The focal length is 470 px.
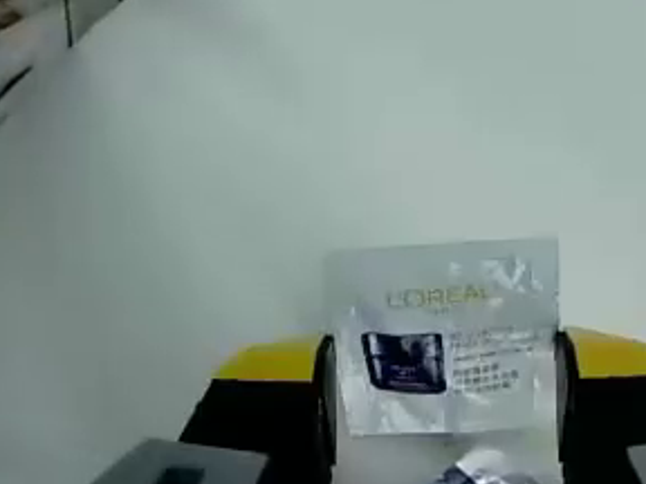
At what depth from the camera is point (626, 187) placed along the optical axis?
0.165 m

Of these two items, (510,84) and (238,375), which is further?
(510,84)

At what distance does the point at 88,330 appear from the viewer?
23.6cm

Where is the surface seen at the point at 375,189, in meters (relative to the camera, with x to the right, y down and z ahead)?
(0.023, -0.023, 0.209)

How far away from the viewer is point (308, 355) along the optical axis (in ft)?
0.350

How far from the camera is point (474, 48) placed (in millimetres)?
221

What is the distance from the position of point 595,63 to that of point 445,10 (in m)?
0.093

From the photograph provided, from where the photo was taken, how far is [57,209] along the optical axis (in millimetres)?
285

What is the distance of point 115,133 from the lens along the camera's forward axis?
0.961 ft

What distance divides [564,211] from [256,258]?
0.134 metres

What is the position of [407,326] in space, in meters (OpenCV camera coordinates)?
(0.022, 0.023, 0.127)

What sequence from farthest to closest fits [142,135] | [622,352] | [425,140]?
[142,135] → [425,140] → [622,352]

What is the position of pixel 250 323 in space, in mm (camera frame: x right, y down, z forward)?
(-32, 36, 204)

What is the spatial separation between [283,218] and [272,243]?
1.3 cm

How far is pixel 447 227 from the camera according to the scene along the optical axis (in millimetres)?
189

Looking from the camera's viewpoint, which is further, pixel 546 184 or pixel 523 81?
pixel 523 81

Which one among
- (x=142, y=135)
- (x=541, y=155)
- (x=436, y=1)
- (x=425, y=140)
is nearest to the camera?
(x=541, y=155)

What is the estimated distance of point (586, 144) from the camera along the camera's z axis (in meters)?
0.179

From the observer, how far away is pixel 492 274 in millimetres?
122

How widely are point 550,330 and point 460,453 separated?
64 millimetres

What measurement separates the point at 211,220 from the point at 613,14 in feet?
0.787

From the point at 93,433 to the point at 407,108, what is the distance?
233 millimetres
